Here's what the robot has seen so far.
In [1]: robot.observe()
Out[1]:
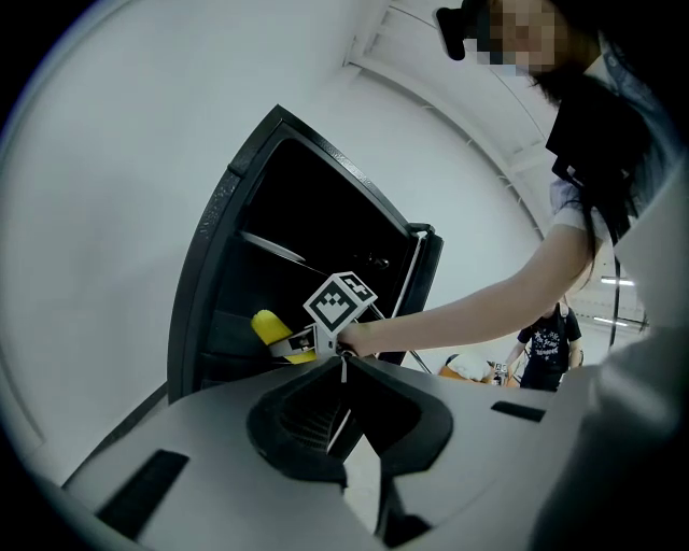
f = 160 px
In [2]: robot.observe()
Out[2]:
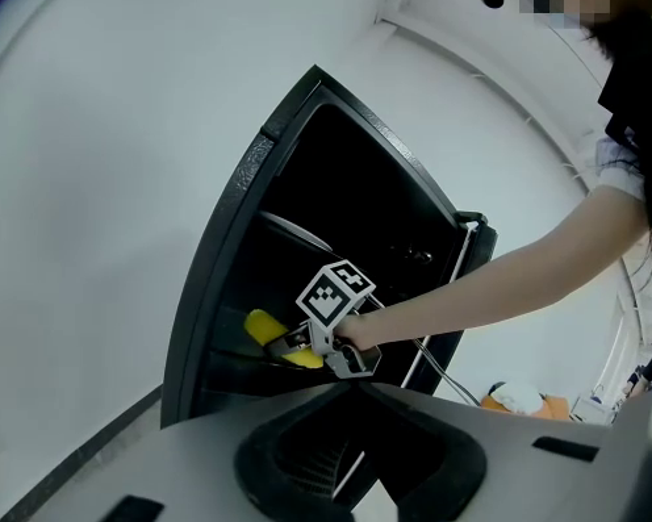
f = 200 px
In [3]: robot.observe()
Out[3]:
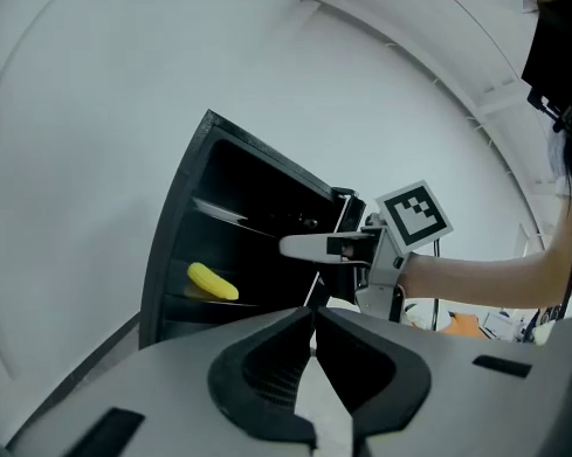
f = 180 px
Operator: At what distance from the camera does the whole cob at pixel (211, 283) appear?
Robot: Roughly 461 mm.
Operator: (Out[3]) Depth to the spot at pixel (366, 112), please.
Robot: It's roughly 1003 mm from the lens.
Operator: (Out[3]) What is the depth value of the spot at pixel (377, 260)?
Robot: I'd say 151 mm.
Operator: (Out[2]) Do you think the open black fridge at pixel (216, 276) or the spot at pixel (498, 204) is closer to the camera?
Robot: The open black fridge at pixel (216, 276) is closer to the camera.
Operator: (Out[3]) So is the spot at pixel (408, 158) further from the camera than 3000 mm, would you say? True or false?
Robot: false
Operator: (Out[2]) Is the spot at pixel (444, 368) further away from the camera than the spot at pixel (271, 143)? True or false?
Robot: true
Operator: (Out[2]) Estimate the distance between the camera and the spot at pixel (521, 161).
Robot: Roughly 983 mm.
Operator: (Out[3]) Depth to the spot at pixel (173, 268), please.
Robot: Estimated at 566 mm.
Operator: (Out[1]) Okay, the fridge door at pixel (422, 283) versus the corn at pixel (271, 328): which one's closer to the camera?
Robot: The corn is closer.
